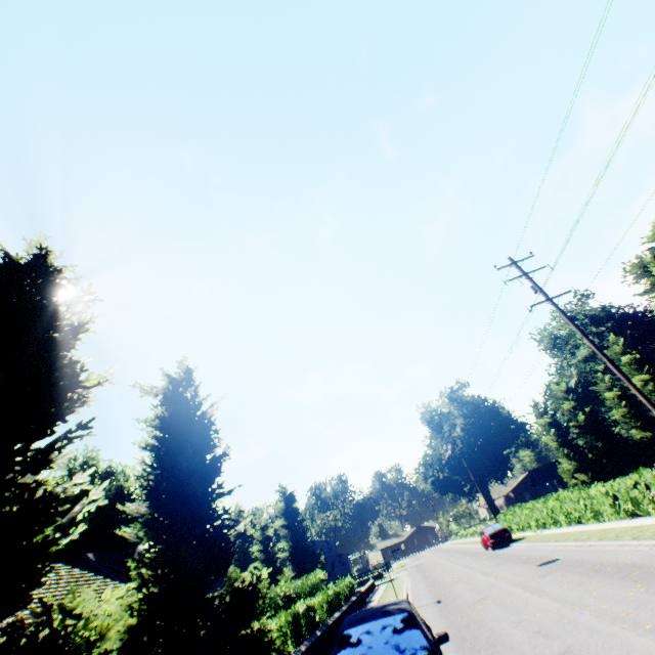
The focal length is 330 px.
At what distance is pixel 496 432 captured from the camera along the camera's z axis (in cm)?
5816

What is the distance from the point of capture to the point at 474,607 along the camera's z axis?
11750mm

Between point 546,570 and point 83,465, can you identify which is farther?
point 83,465

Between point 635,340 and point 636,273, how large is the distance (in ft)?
57.3

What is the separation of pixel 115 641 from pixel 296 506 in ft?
169

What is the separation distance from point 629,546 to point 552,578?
326 centimetres

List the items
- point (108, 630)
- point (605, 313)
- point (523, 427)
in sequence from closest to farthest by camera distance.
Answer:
point (108, 630)
point (605, 313)
point (523, 427)

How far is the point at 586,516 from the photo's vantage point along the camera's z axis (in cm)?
2028

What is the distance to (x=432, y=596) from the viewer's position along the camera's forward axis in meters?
17.2

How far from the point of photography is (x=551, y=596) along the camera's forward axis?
9.68 meters

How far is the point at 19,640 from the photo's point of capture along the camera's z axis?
12.3 ft

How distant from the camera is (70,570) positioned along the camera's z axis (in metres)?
10.3

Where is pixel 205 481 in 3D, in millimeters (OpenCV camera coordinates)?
(-3828, 4821, 10250)

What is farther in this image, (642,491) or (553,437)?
(553,437)

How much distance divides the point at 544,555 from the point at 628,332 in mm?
53936

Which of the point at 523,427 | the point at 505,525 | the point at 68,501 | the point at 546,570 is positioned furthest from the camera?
the point at 523,427

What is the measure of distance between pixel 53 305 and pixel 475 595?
1787 centimetres

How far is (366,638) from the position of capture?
17.8 ft

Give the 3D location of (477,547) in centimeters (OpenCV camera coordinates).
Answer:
(1658, 2428, 3622)

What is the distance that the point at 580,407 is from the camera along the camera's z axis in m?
41.7

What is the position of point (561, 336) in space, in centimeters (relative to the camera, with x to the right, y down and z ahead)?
(4356, 162, 6100)

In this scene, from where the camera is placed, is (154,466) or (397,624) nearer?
(397,624)

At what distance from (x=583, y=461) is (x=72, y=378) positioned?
5082 centimetres
